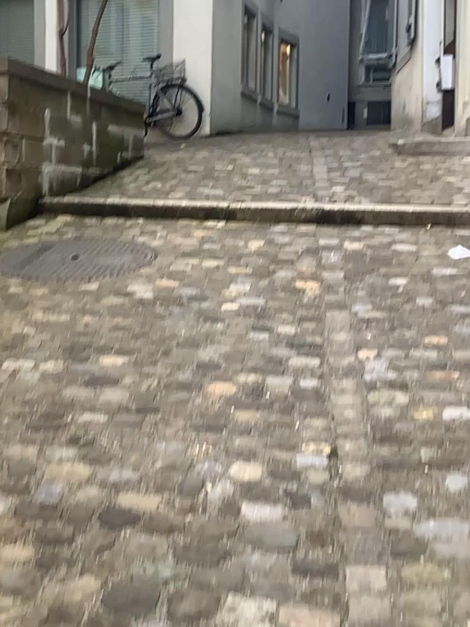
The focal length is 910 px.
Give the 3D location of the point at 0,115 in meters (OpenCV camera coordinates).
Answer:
(-1.19, -1.00, 4.57)

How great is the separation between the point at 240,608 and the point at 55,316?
165cm

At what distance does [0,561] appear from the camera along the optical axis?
1910 mm

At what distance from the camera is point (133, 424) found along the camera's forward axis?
246 centimetres

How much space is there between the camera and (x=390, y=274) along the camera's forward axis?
12.1ft

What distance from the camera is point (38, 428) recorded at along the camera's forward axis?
7.97 ft

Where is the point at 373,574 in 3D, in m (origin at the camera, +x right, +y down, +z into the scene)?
(0.28, 0.52, 1.89)

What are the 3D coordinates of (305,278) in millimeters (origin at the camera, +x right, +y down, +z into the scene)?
(280, -142, 3658)

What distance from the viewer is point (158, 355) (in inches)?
114

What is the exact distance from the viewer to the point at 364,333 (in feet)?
10.1

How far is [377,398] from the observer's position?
8.62 feet

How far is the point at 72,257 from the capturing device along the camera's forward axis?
12.9 ft

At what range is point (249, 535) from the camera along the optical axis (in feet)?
6.60
